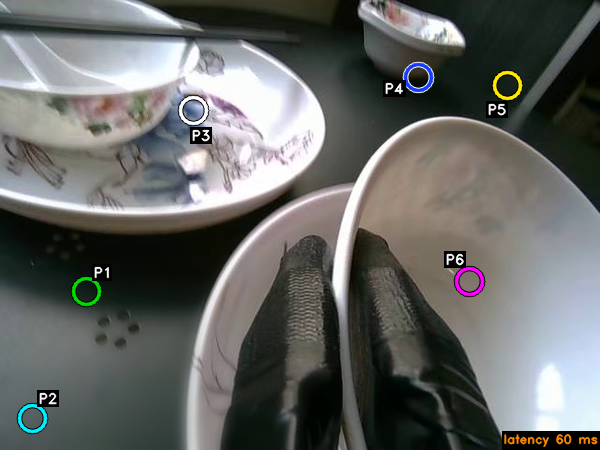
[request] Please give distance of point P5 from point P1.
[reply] 63 centimeters.
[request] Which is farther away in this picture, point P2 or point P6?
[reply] Point P6.
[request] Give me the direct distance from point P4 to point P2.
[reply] 48 centimeters.
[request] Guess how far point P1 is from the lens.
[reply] 16 centimeters.
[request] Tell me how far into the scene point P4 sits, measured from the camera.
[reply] 47 centimeters.
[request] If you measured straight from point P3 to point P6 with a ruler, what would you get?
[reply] 21 centimeters.
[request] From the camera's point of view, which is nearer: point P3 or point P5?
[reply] Point P3.
